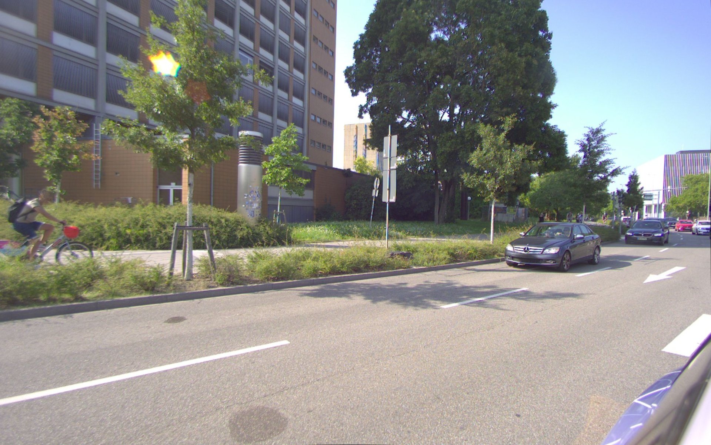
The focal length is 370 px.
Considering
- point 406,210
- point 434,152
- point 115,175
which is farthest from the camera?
point 406,210

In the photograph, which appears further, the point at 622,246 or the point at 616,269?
the point at 622,246

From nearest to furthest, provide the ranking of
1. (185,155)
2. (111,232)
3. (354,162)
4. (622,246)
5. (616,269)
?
(185,155) → (616,269) → (111,232) → (622,246) → (354,162)

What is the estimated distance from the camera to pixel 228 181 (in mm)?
22190

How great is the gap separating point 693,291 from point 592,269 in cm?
313

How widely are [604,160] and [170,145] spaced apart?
76.6ft

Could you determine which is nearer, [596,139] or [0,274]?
[0,274]

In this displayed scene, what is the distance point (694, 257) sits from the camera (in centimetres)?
1431

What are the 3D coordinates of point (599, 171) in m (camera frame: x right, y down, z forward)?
(15.38, -2.77, 22.75)

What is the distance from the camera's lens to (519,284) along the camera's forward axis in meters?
8.35

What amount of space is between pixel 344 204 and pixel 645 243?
22.2 meters

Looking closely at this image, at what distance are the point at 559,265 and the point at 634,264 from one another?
385cm

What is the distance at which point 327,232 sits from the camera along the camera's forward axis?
17.6 m

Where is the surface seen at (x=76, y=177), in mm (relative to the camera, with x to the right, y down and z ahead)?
(-16837, -2389, 22598)

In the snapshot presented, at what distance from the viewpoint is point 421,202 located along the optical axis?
3975cm

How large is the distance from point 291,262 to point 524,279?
571cm

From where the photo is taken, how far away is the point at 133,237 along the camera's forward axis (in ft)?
39.3

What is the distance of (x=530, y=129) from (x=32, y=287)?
26.9 metres

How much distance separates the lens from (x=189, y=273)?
754cm

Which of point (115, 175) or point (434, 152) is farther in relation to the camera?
point (434, 152)

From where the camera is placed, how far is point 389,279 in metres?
8.96

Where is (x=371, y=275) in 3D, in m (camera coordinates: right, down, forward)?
(0.52, 1.40, 9.29)

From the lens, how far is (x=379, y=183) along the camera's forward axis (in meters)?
41.1
